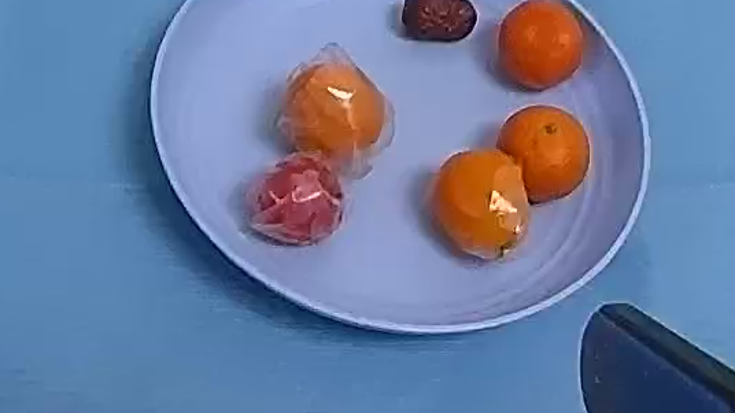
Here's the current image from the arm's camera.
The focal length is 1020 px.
**Question:** In a horizontally flipped copy of this image, which side of the wrapped red fruit at 295,202 would the dark date be on, right or left?
**Answer:** left

**Question:** If the wrapped red fruit at 295,202 were exchanged with the dark date, would the wrapped red fruit at 295,202 have to travel rightward in the camera's view?
**Answer:** yes

**Question:** If the photo is trimmed a little at a time from the bottom, which of the wrapped red fruit at 295,202 or the dark date gets cut off first?
**Answer:** the wrapped red fruit

